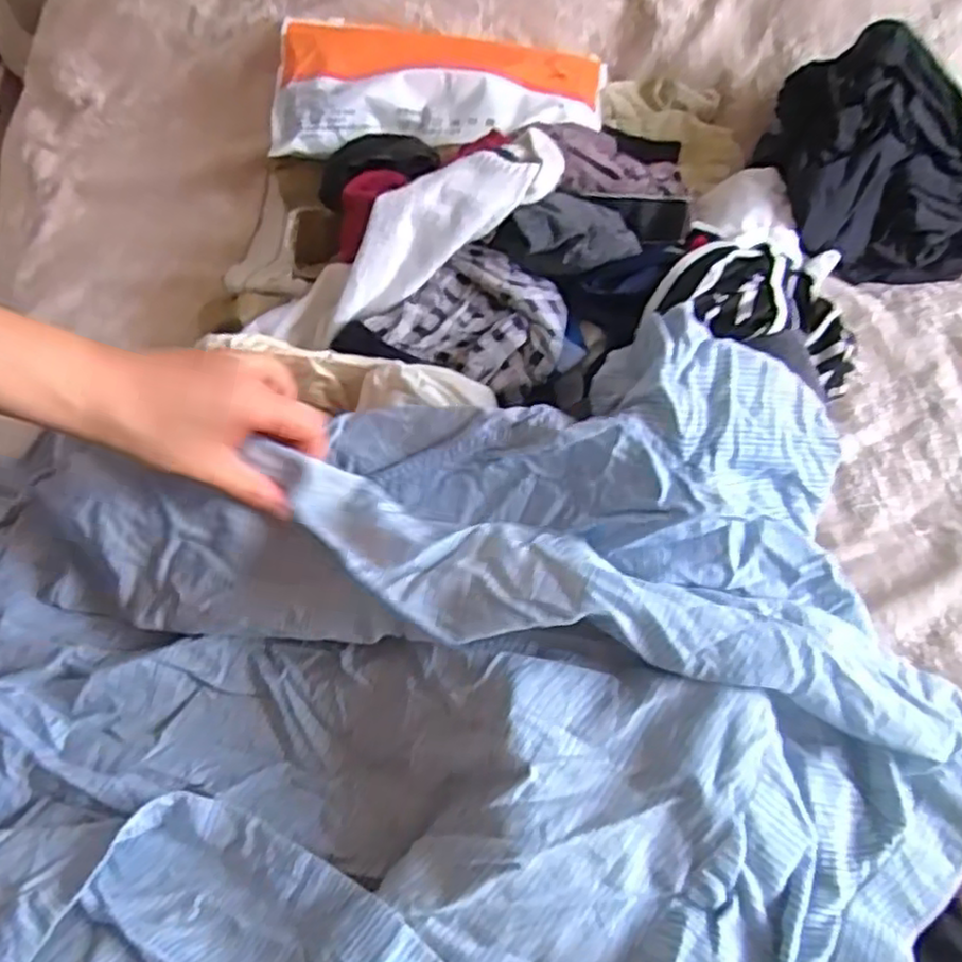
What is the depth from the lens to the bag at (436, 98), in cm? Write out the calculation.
Opposite edges: (276, 89), (601, 89)
Actual span across the view ≈ 26.6 cm
Apparent span = 601 - 276 = 325 px
Focal length ≈ 740 px
Distance = focal length * actual span / apparent span = 740 * 26.6 / 325 = 60.6 cm
